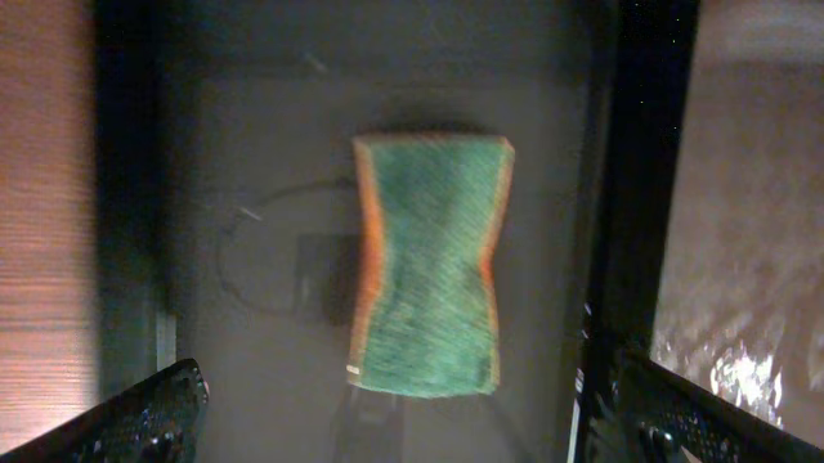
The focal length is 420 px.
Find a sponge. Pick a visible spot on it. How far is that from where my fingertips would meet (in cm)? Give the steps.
Where the fingertips would meet: pixel (409, 380), depth ≈ 9.5 cm
Sponge: pixel (428, 278), depth ≈ 15.1 cm
Forward = object depth - fingertip depth = 15.1 - 9.5 = 5.6 cm
Right of the fingertips ≈ 0.6 cm
Down from the fingertips ≈ -1.7 cm
Distance = sqrt(forward^2 + right^2 + down^2) = sqrt(5.6^2 + 0.6^2 + (-1.7)^2) = 5.9 cm
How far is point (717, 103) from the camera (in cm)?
17.8
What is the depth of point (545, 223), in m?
0.177
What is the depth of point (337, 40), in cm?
16.5
